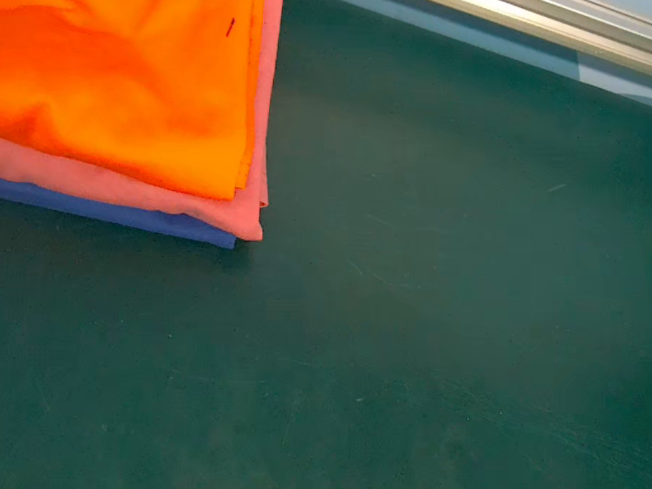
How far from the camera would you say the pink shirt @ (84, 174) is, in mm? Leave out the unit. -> 273
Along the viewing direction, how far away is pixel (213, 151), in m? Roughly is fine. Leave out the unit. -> 0.27
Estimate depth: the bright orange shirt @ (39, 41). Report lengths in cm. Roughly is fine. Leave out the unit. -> 26
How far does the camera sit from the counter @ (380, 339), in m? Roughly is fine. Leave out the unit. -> 0.33
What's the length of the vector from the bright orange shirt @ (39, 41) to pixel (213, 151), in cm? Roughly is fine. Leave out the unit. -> 11
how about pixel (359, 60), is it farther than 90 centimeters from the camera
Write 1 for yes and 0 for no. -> 0
